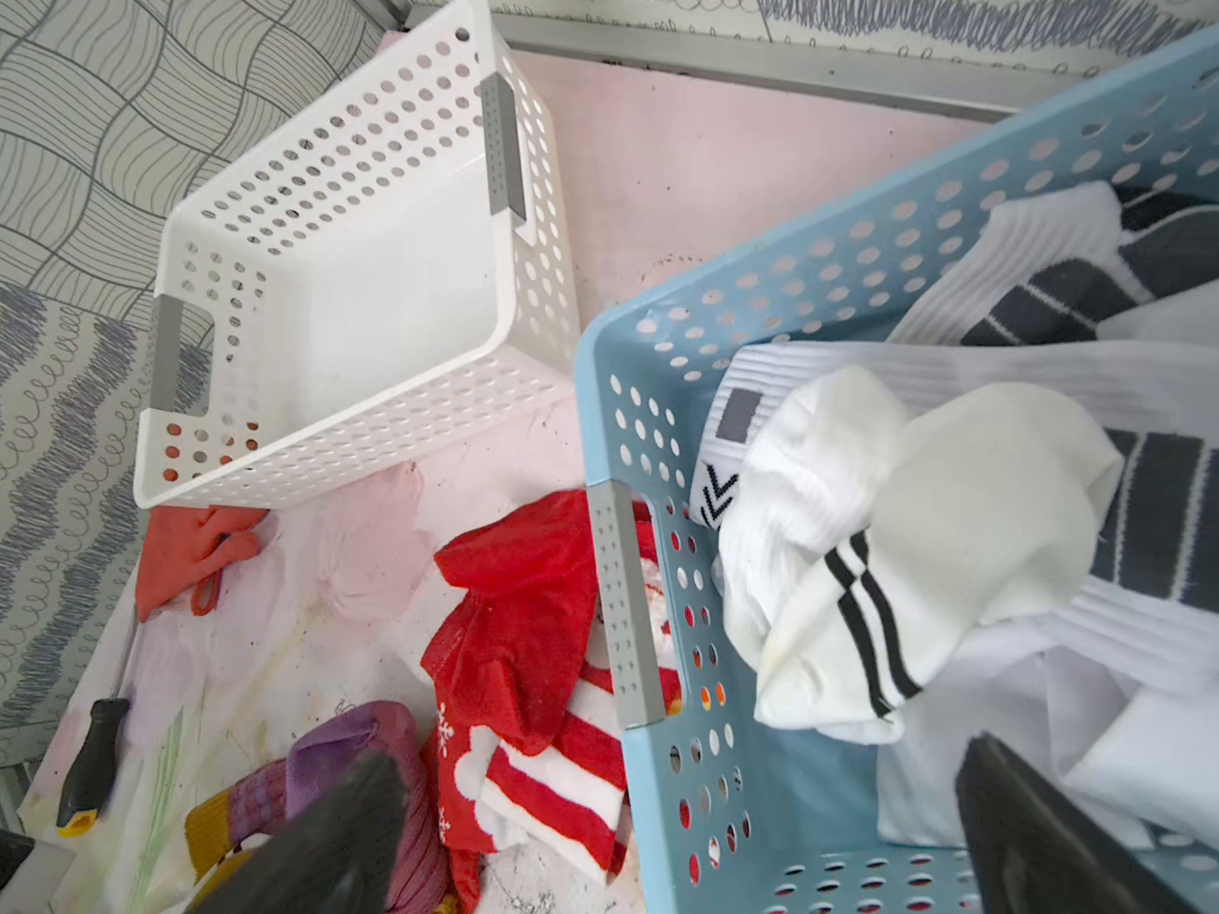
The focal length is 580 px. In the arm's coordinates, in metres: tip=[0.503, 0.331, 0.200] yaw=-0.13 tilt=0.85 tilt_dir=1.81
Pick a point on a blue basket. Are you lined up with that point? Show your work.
Blue basket: pixel (750, 315)
Spot straight below the gripper: (797, 719)
Gap right in the image ≈ -0.015 m
Gap up in the image ≈ 0.142 m
Image right, in the arm's axes = (cos(yaw), sin(yaw)) = (cos(-0.13), sin(-0.13)) = (0.992, -0.130)
Image up, in the arm's axes = (-sin(yaw), cos(yaw)) = (0.130, 0.992)
Move = gap right * image right + gap up * image up = -0.015 * (0.992, -0.130) + 0.142 * (0.130, 0.992) = (0.004, 0.143) m
New position = tip + move = (0.503, 0.331) + (0.004, 0.143) = (0.507, 0.474) m
Length of the move = sqrt(0.004^2 + 0.143^2) = 0.143 m
Lined up (within 0.02 m)? 0.143 >= 0.02, so no
